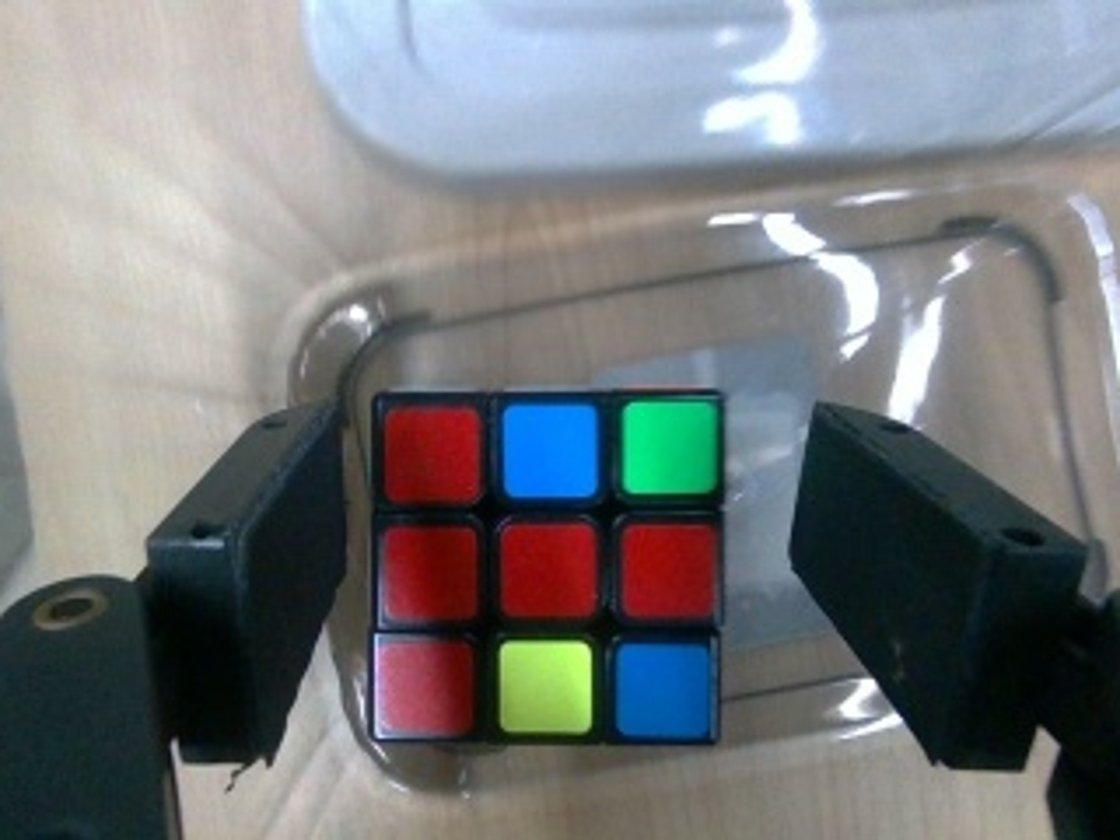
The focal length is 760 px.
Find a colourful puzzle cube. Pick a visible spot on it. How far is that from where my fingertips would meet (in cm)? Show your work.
Where the fingertips would meet: pixel (556, 464), depth ≈ 11.2 cm
Colourful puzzle cube: pixel (544, 491), depth ≈ 10.8 cm
Forward = object depth − fingertip depth = 10.8 − 11.2 = -0.4 cm
Right of the fingertips ≈ -0.2 cm
Down from the fingertips ≈ 0.4 cm
Straight-line distance = √(forward² + right² + down²) = √((-0.4)² + (-0.2)² + 0.4²) = 0.6 cm
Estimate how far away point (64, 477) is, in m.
0.179
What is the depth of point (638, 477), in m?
0.107
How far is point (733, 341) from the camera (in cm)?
17.9
